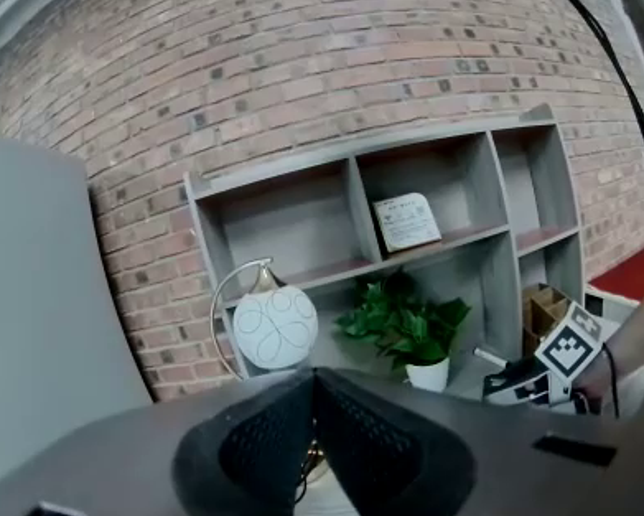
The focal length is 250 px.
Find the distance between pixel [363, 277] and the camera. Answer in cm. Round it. I'd say 57 centimetres.
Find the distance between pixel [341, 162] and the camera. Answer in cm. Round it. I'd say 46 centimetres.
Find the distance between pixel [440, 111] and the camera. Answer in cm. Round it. I'd say 57 centimetres.
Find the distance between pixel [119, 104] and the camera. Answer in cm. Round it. I'd say 53 centimetres.
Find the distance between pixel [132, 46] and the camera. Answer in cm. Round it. I'd say 50 centimetres.
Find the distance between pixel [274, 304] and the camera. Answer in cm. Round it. I'd say 34 centimetres.
